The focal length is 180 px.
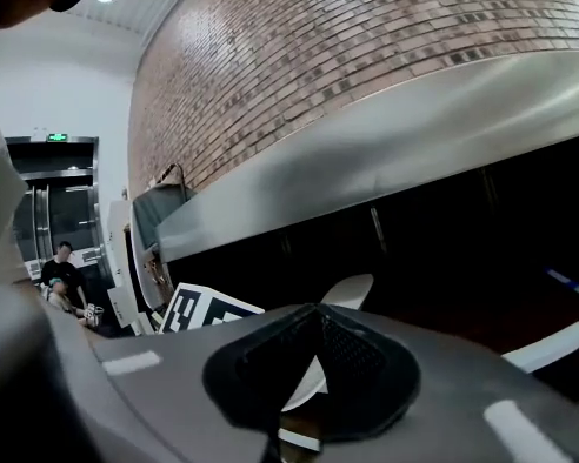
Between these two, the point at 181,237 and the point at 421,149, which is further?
the point at 181,237

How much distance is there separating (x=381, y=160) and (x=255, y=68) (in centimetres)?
105.9

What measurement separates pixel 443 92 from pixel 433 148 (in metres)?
0.045

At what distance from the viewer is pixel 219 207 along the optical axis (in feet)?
0.695

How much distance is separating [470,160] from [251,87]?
1.049 m

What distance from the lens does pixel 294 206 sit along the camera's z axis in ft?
0.510

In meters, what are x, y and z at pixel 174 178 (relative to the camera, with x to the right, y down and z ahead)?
(-0.653, -0.286, 0.912)

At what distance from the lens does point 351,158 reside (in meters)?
0.121

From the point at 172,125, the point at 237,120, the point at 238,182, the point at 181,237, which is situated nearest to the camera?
the point at 238,182

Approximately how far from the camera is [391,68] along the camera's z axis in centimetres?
42.0

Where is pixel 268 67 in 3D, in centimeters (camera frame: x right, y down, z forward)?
(-13.7, -81.8, 69.4)

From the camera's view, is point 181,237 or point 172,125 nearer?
point 181,237

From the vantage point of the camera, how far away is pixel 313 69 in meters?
0.580

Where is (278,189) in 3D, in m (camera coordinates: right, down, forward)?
(-0.011, -0.038, 0.161)

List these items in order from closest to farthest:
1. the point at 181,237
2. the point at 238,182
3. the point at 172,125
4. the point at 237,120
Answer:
the point at 238,182 → the point at 181,237 → the point at 237,120 → the point at 172,125

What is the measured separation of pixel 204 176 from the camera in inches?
43.08

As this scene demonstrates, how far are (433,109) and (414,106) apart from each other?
0.045 ft

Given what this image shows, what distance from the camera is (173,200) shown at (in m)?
0.878

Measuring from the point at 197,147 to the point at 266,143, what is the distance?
647mm

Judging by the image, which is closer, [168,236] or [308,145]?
[308,145]

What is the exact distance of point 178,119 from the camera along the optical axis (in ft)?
4.041

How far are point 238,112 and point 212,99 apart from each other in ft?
1.062

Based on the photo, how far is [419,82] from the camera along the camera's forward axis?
0.080 meters
